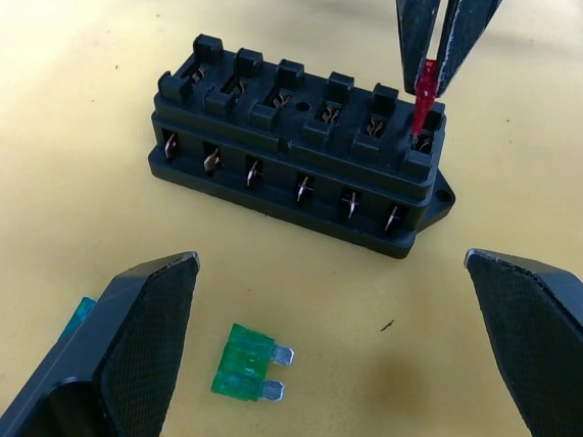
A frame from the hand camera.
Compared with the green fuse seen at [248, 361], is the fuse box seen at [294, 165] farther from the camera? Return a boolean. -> true
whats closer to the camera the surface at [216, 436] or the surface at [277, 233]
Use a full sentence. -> Depth-wise, of the surface at [216, 436] and the surface at [277, 233], the nearer is the surface at [216, 436].
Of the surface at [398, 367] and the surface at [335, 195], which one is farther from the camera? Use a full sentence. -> Between the surface at [335, 195] and the surface at [398, 367], the greater distance from the camera belongs to the surface at [335, 195].
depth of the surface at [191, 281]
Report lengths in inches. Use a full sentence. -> The surface at [191, 281] lies at roughly 3.8 in from the camera.
